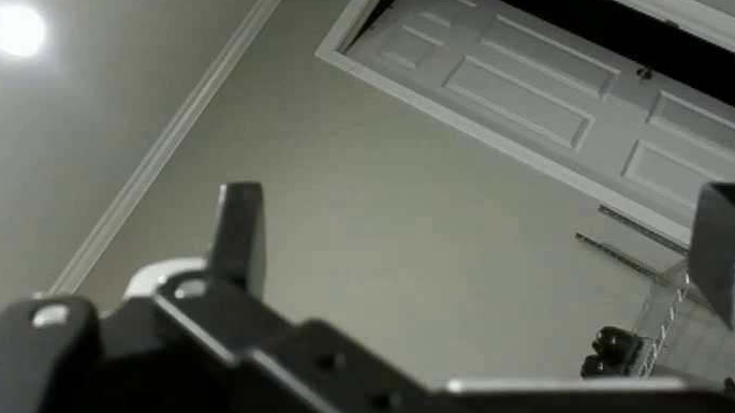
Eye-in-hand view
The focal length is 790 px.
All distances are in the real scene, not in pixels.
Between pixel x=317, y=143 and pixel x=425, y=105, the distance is 0.436 meters.
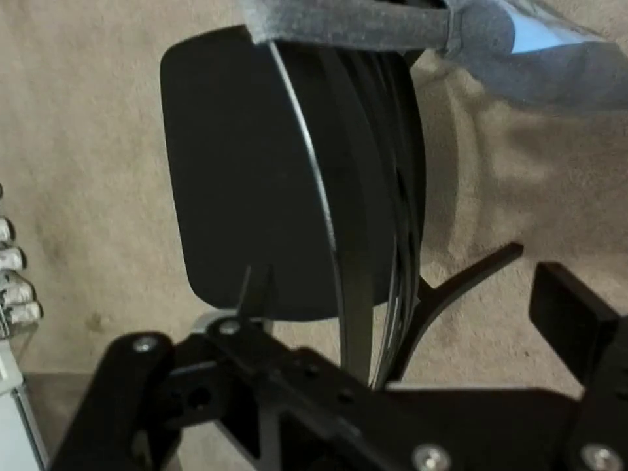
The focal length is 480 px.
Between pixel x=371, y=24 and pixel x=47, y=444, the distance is 2.828 meters.
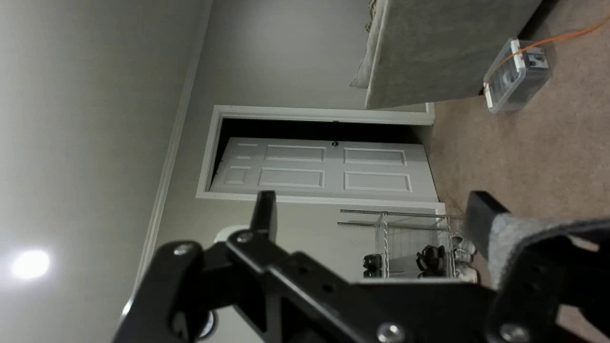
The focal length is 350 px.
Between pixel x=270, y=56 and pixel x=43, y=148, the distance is 2.242 meters.
